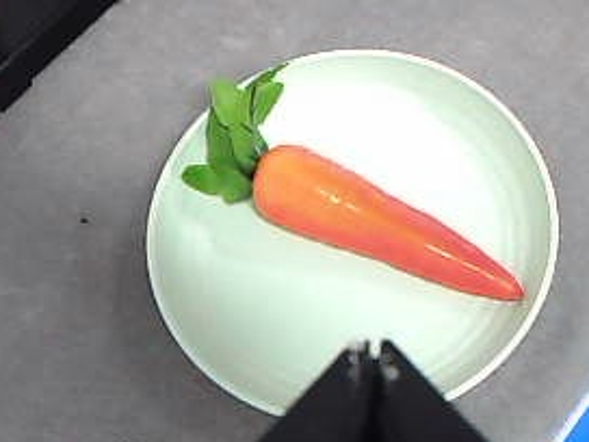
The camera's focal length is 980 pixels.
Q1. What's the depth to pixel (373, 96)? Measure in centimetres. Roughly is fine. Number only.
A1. 51

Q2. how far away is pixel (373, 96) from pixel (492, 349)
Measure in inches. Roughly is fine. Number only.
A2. 6

